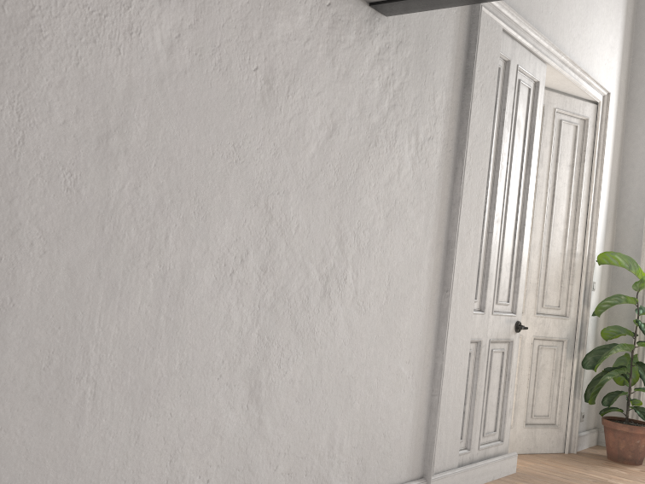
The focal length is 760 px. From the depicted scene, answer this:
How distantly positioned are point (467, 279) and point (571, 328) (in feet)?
6.38

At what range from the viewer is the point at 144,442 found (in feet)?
8.61

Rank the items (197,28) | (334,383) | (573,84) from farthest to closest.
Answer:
(573,84) > (334,383) > (197,28)

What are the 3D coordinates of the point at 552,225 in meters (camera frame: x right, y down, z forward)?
(1.79, -0.13, 5.90)

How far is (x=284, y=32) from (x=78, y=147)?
1090 millimetres

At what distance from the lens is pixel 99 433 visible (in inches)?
97.4

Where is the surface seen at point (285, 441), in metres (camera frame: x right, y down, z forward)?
(-0.16, 0.85, 3.23)

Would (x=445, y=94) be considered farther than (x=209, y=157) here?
Yes

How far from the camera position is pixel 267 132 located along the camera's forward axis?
302 centimetres

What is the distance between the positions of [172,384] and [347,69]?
1.60 m

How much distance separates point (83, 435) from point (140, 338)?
1.18 ft

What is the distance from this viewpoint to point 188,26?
266 centimetres

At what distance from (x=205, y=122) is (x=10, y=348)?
3.41 feet

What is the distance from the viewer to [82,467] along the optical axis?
2.43m

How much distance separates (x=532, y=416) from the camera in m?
5.83

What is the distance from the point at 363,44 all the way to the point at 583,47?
9.66ft

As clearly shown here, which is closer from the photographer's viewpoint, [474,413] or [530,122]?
[474,413]

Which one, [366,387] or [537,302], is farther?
[537,302]

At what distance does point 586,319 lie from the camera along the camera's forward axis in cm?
607

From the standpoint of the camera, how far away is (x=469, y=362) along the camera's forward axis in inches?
182

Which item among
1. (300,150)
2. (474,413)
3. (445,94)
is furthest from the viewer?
(474,413)

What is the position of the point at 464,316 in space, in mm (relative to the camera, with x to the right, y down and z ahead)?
(838, 438, 4463)

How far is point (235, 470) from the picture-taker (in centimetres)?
299
